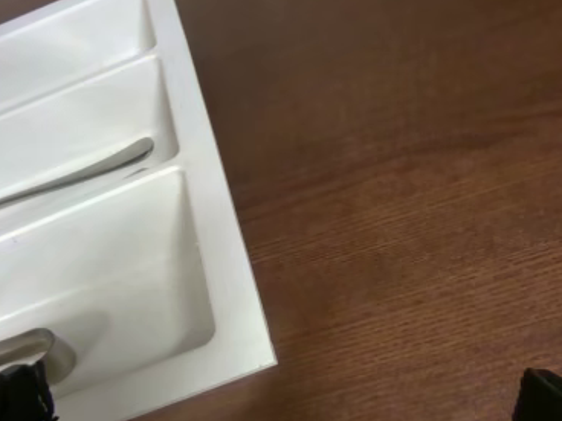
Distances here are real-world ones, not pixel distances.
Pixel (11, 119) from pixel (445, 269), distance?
10.5 inches.
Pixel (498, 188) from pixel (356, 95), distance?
4.2 inches.
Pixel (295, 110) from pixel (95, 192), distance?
5.3 inches.
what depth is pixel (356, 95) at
12.0 inches.
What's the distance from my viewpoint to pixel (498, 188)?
9.5 inches.
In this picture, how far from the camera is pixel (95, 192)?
9.3 inches.
